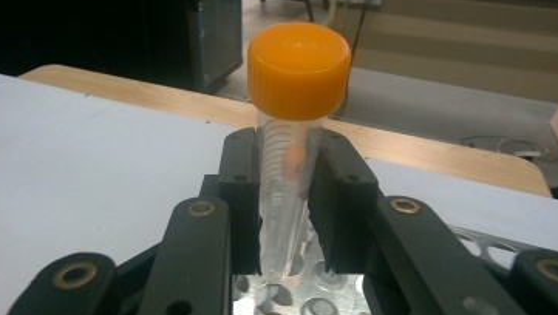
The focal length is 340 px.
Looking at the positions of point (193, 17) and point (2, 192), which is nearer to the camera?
point (2, 192)

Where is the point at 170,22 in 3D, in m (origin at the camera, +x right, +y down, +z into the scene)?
(-0.456, -0.570, 1.389)

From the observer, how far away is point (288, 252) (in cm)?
11.1

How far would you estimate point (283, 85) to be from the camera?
0.058m

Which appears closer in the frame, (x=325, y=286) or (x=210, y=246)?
(x=210, y=246)

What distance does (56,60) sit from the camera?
48.83 inches

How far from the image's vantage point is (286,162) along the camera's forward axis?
3.04 inches

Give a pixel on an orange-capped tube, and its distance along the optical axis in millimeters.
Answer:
(292, 130), 68 millimeters

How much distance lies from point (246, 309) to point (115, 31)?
1.425 metres

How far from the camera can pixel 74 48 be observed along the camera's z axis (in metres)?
1.270

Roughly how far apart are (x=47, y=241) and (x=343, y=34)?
135.7 centimetres

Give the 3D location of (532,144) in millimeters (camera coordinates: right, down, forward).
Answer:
(1218, -63, 1684)

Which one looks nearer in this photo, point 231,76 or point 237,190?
point 237,190

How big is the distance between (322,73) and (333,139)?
0.041 m

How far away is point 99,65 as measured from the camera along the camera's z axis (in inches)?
53.51

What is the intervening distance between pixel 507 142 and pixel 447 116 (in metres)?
0.303

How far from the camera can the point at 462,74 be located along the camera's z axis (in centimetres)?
133.0

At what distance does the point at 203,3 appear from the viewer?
151.4 centimetres
